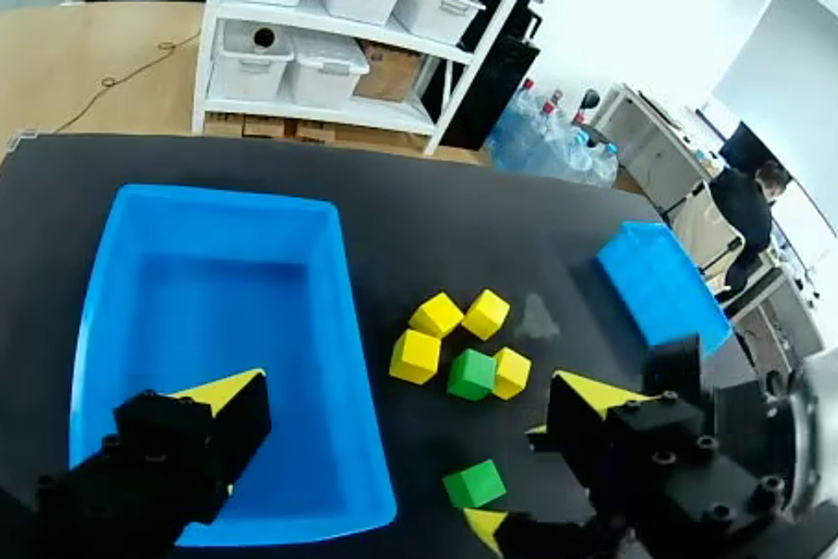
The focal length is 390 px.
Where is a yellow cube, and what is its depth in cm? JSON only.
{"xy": [486, 314], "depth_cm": 34.2}
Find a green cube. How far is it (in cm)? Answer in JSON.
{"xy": [473, 486], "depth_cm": 22.7}
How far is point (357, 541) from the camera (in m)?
0.199
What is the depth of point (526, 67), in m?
1.782
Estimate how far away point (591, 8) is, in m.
1.866
